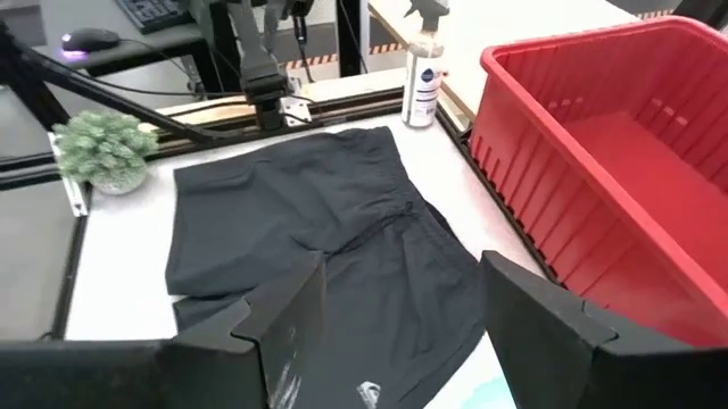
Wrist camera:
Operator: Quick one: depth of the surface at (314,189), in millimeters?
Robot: about 693 mm
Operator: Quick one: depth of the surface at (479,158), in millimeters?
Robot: about 720 mm
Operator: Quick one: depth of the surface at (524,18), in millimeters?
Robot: about 1087 mm
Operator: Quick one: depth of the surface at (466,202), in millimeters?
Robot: about 694 mm
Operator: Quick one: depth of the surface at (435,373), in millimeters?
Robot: about 489 mm
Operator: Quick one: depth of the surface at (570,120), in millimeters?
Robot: about 763 mm
